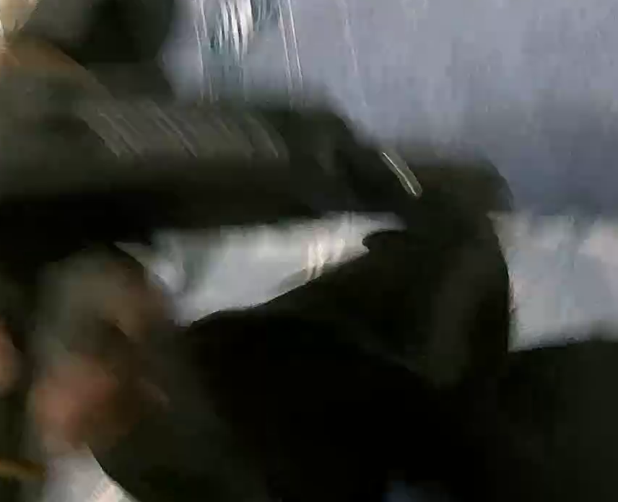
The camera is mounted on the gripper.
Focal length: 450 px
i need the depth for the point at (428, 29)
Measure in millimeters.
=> 368 mm
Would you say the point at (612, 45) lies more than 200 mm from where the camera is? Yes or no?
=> Yes
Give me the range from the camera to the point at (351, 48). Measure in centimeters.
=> 42.4 cm
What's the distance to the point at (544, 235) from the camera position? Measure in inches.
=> 11.9 in
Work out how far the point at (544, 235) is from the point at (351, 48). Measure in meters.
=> 0.265 m
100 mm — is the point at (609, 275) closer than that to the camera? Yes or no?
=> No
